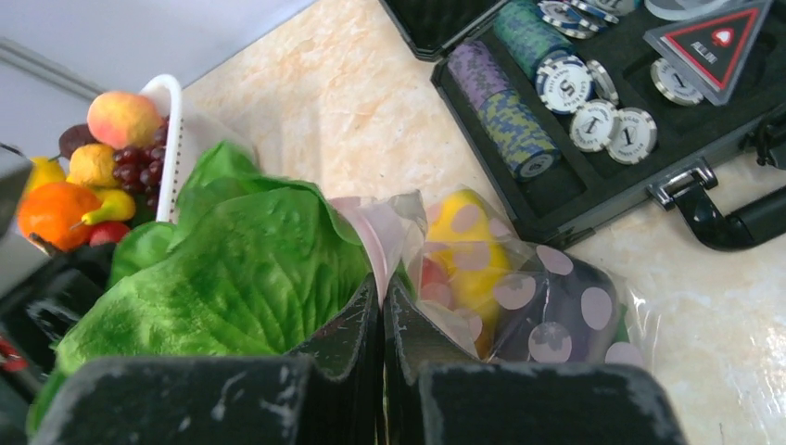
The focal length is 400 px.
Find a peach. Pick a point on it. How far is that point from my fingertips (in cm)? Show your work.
Where the fingertips would meet: at (382, 280), depth ≈ 14.9 cm
Peach: at (123, 118), depth ≈ 48.9 cm
Forward = object depth - fingertip depth = 48.9 - 14.9 = 34.0 cm
Right of the fingertips ≈ -32.9 cm
Down from the fingertips ≈ -15.3 cm
Total distance = √(forward² + right² + down²) = √(34.0² + (-32.9)² + (-15.3)²) = 49.7 cm
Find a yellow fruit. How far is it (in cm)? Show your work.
Pixel: (91, 167)
Edges: (93, 187), (95, 144)
Span in pixels = √((95 - 93)² + (187 - 144)²) = 43 px
Real span ≈ 5.5 cm
Distance = focal length · real span / span in pixels = 400 · 5.5 / 43 = 51.2 cm
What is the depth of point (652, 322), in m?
0.285
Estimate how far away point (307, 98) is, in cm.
56.8
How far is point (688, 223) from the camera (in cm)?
26.4
